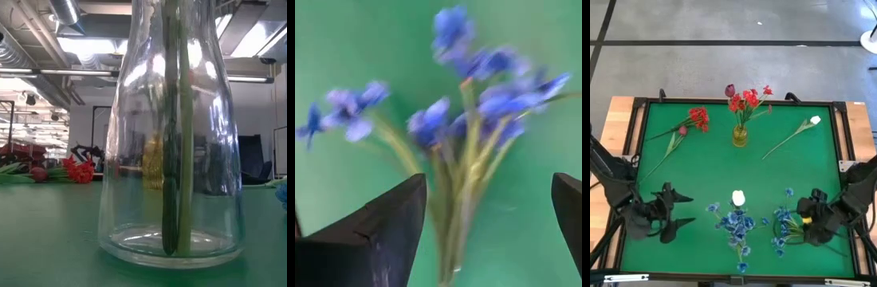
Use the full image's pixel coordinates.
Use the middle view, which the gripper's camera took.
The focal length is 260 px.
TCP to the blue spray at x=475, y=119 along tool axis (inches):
3.6
